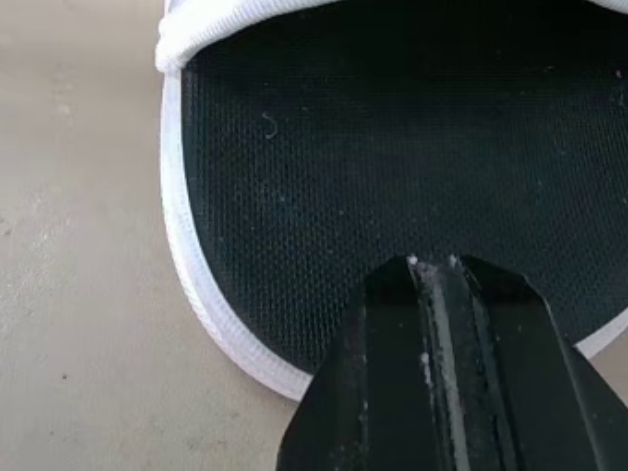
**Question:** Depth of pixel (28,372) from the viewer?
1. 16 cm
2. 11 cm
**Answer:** 2

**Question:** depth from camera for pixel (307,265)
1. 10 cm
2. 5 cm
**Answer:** 1

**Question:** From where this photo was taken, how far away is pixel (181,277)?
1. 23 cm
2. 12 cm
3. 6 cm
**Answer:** 2

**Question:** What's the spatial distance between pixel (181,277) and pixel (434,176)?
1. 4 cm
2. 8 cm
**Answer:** 1

